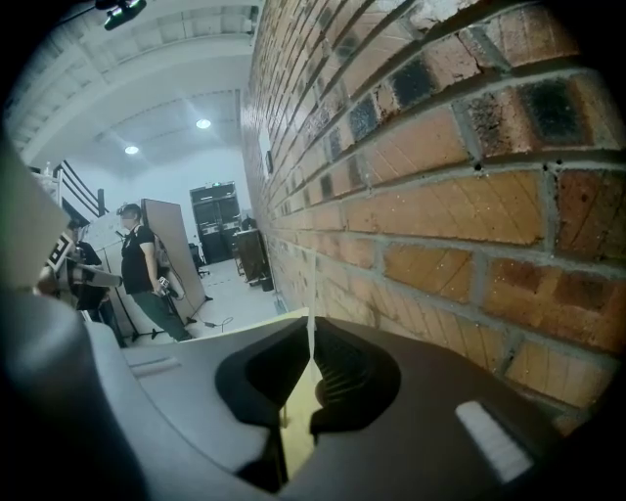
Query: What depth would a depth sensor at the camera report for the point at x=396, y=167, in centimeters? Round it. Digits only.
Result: 13
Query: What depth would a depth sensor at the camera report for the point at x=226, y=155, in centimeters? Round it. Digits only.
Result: 426
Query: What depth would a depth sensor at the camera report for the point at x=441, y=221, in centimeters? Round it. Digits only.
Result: 11
